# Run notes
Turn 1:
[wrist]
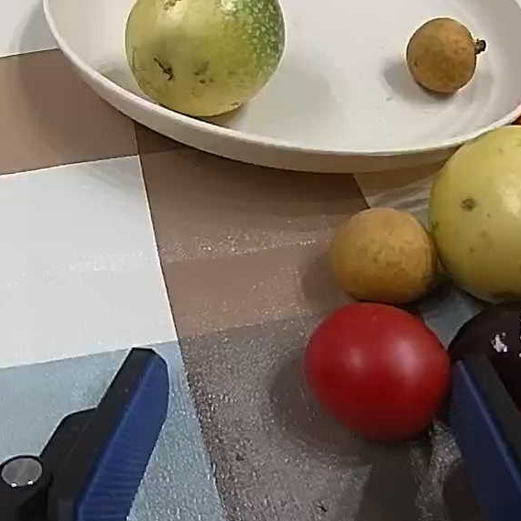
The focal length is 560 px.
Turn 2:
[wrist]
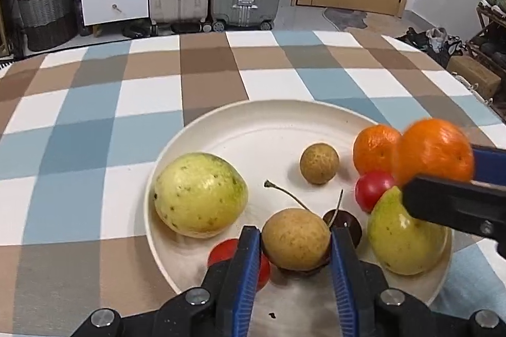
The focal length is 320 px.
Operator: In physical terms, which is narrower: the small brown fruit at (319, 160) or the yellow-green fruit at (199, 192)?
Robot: The small brown fruit
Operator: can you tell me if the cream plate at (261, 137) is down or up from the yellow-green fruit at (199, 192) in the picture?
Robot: Up
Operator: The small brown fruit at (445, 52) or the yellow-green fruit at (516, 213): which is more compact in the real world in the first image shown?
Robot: The small brown fruit
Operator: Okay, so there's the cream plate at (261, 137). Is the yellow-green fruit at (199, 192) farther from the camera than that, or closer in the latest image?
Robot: Closer
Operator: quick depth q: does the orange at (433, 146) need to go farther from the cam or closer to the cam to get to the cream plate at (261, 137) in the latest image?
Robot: Farther
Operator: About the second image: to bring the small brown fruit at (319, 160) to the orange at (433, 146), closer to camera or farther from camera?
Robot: Closer
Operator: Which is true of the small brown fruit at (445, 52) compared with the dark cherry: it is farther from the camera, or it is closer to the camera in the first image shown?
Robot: Farther
